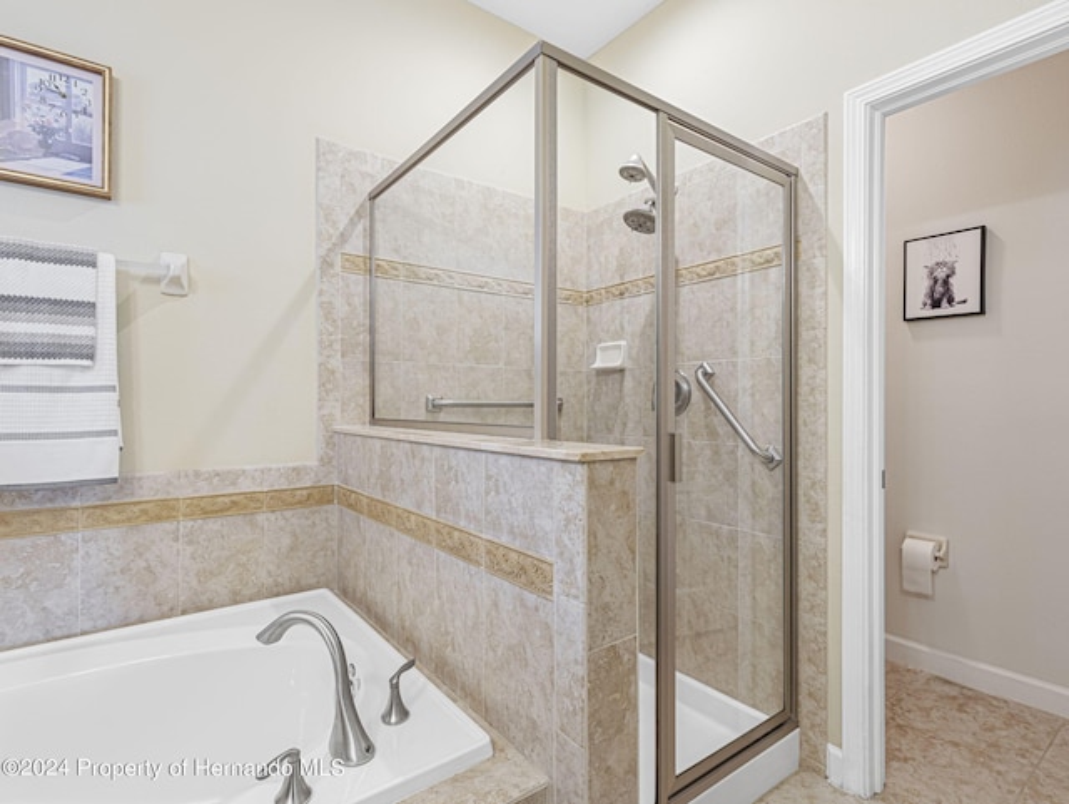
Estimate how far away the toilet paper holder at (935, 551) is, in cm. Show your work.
Edge pixels: (912, 531), (945, 568)
Actual size ≈ 20.4 cm
Size in the image = sqrt((945 - 912)^2 + (568 - 531)^2) = 50 px
Focal length ≈ 570 px
Distance = focal length * actual size / size in the image = 570 * 20.4 / 50 = 232.6 cm
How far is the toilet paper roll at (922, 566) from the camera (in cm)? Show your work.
Edge pixels: (920, 538), (917, 595)
Actual size ≈ 24.2 cm
Size in the image = sqrt((920 - 917)^2 + (595 - 538)^2) = 57 px
Distance = focal length * actual size / size in the image = 570 * 24.2 / 57 = 242.0 cm
